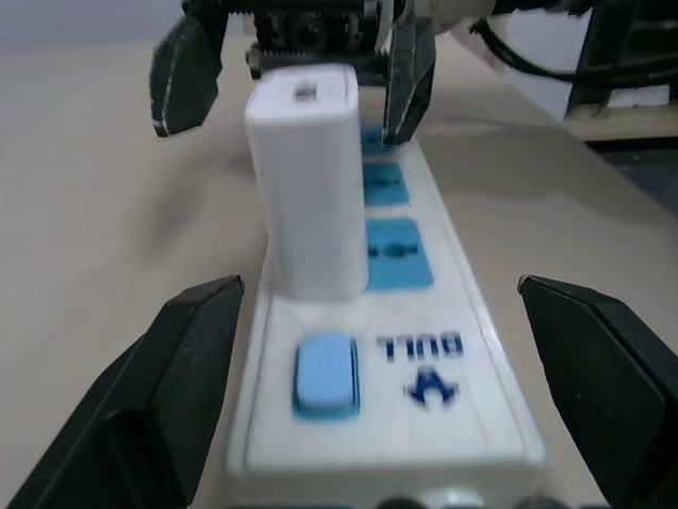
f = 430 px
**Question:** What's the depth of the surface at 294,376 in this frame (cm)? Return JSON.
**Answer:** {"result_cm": 9.4}

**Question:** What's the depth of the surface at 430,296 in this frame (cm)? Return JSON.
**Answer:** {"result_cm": 11.2}

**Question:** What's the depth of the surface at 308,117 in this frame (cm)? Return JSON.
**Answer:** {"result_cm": 8.7}

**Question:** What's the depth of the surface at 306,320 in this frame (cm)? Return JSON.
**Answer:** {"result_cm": 10.8}

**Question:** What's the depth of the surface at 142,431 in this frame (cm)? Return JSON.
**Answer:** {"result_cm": 6.1}

